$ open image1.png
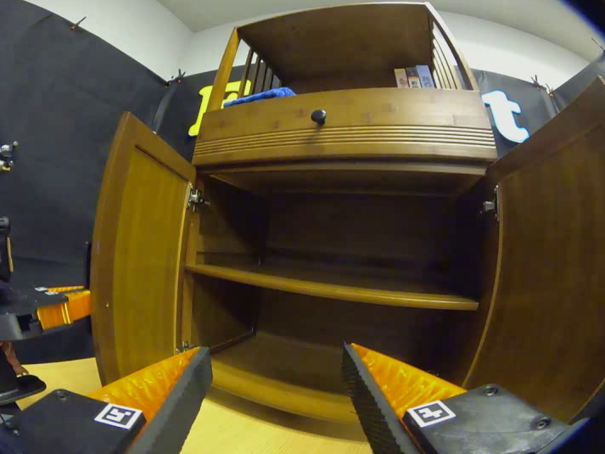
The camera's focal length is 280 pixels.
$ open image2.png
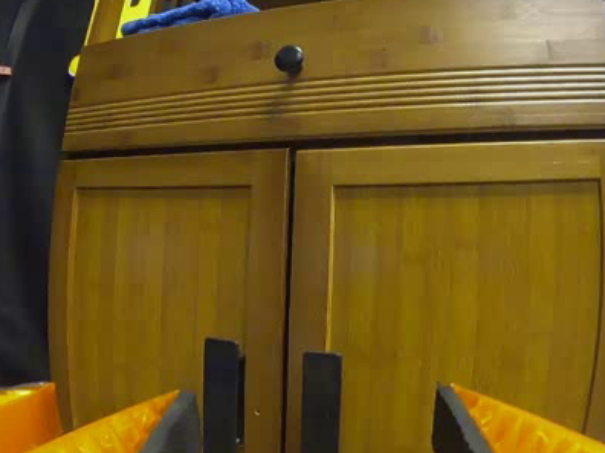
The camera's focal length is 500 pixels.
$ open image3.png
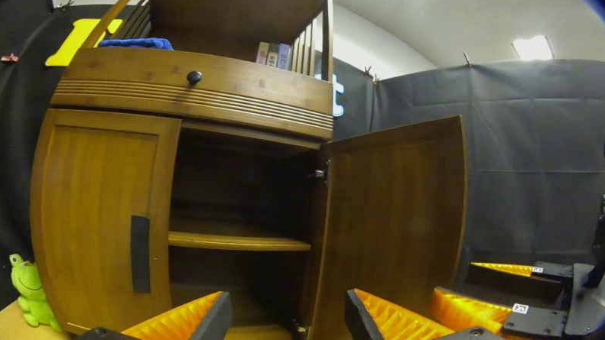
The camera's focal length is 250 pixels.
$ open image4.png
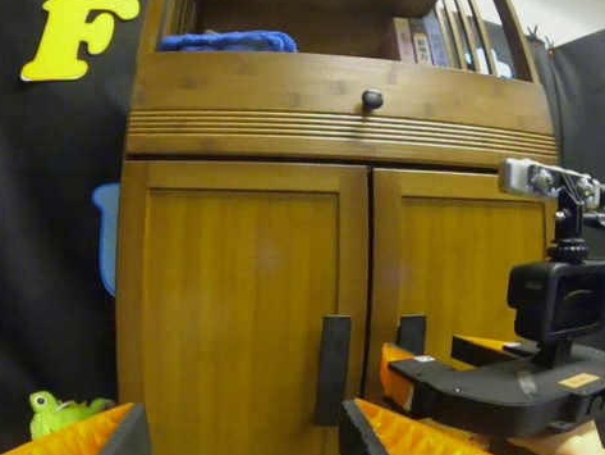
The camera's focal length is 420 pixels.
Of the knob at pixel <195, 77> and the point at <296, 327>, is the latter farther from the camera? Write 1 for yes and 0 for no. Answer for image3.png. 1
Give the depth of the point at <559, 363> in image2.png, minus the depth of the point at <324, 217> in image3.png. -141 mm
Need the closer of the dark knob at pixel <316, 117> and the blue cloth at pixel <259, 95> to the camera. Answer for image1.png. the dark knob
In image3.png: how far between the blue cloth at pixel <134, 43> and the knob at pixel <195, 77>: about 231 mm
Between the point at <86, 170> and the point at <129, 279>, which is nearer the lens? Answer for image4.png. the point at <129, 279>
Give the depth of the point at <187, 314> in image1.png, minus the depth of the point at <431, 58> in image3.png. -1814 mm
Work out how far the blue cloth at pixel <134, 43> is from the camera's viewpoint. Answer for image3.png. about 388 mm
